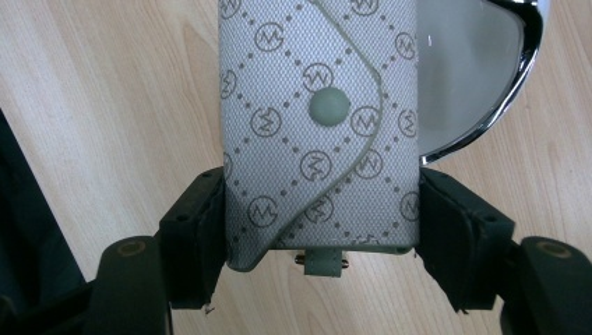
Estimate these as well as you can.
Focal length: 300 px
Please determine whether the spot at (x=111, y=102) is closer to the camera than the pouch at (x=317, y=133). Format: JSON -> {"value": false}
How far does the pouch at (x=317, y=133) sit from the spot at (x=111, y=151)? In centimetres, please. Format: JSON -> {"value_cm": 17.5}
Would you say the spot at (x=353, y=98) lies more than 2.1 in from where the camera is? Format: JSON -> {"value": true}
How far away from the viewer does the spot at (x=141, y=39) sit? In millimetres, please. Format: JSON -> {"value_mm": 196}
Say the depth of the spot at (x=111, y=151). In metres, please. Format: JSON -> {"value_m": 0.200}
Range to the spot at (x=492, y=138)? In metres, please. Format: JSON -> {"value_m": 0.228}
